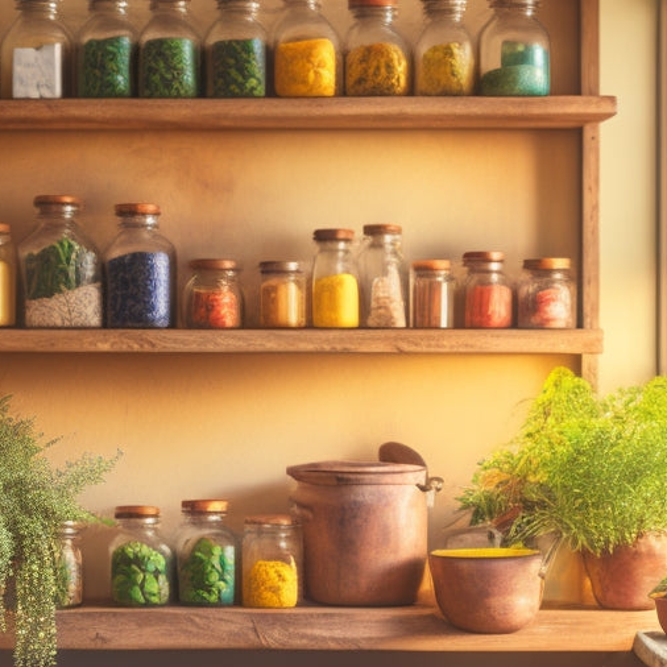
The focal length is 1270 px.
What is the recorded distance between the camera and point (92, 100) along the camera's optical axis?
102 inches

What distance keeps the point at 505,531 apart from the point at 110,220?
1.11 metres

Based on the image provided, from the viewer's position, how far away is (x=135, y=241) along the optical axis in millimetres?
2624

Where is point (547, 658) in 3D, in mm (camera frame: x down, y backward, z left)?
(721, -2799, -475)

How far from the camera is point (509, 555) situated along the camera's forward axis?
2.47 meters

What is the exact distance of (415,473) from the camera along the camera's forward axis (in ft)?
8.53

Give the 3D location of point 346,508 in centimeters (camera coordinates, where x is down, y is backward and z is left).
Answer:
(36, -257, -3)

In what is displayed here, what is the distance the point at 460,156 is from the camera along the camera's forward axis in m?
2.87

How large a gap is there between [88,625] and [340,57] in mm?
1290

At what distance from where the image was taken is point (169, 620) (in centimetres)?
252

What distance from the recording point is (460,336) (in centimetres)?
258

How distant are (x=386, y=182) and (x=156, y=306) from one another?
2.04 ft

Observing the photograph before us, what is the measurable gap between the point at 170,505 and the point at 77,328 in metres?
0.50

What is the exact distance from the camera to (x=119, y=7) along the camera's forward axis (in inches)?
105

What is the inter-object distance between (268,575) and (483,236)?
91 cm

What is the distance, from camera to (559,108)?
2.61 meters

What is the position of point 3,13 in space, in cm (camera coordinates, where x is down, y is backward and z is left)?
(-72, -286, 74)

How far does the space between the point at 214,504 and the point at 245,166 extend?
77 cm
